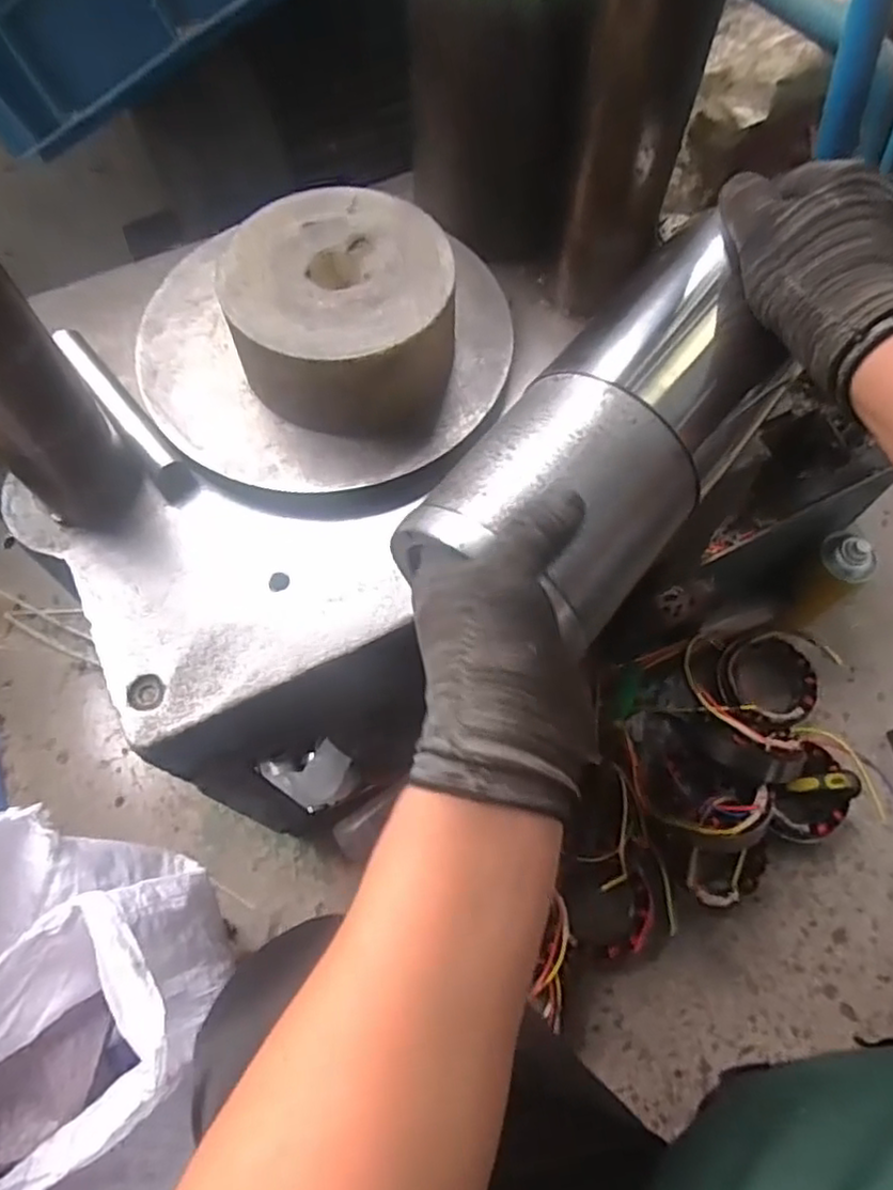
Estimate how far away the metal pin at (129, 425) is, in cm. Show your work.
Opposite edges: (69, 329), (188, 499)
Real span ≈ 14.3 cm
Apparent span = sqrt((188 - 69)^2 + (499 - 329)^2) = 208 px
Focal length ≈ 700 px
Distance from the camera = focal length * real span / apparent span = 700 * 14.3 / 208 = 48.1 cm
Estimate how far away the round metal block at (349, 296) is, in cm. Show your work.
Opposite edges: (337, 186), (338, 436)
Real span ≈ 16.6 cm
Apparent span = sqrt((338 - 337)^2 + (436 - 186)^2) = 250 px
Distance from the camera = focal length * real span / apparent span = 700 * 16.6 / 250 = 46.5 cm
